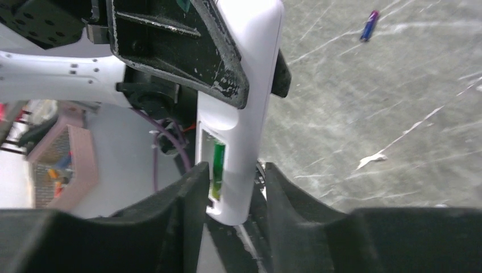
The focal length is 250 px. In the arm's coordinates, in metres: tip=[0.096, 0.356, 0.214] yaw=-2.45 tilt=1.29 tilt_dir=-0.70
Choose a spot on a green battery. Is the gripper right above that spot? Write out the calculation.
Green battery: pixel (220, 146)
Spot straight below the gripper: (235, 166)
Error right in the picture ≈ -0.001 m
Error up in the picture ≈ 0.008 m
Picture right, in the arm's axes = (cos(yaw), sin(yaw)) = (cos(-2.45), sin(-2.45)) = (-0.770, -0.638)
Picture up, in the arm's axes = (-sin(yaw), cos(yaw)) = (0.638, -0.770)
Move = error right · picture right + error up · picture up = -0.001 · (-0.770, -0.638) + 0.008 · (0.638, -0.770) = (0.006, -0.006) m
Goal = tip + move = (0.096, 0.356) + (0.006, -0.006) = (0.102, 0.350) m
Length of the move = √(0.006² + (-0.006)²) = 0.008 m
Lined up (within 0.02 m)? 0.008 < 0.02, so yes
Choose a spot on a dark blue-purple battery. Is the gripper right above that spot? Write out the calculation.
Dark blue-purple battery: pixel (374, 16)
Spot straight below the gripper: (235, 166)
Error right in the picture ≈ 0.100 m
Error up in the picture ≈ 0.239 m
Picture right, in the arm's axes = (cos(yaw), sin(yaw)) = (cos(-2.45), sin(-2.45)) = (-0.770, -0.638)
Picture up, in the arm's axes = (-sin(yaw), cos(yaw)) = (0.638, -0.770)
Move = error right · picture right + error up · picture up = 0.100 · (-0.770, -0.638) + 0.239 · (0.638, -0.770) = (0.075, -0.248) m
Goal = tip + move = (0.096, 0.356) + (0.075, -0.248) = (0.171, 0.108) m
Length of the move = √(0.075² + (-0.248)²) = 0.259 m
Lined up (within 0.02 m)? 0.259 ≥ 0.02, so no
